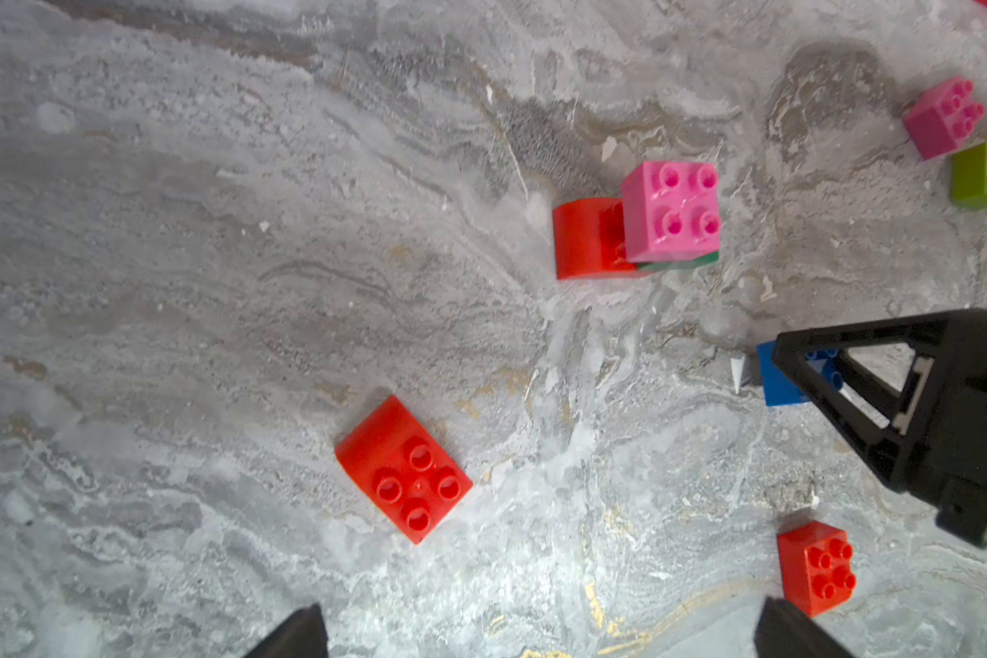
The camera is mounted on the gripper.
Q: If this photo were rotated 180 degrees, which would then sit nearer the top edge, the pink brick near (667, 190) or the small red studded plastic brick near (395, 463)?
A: the small red studded plastic brick
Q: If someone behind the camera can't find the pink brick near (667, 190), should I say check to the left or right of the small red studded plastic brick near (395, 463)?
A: right
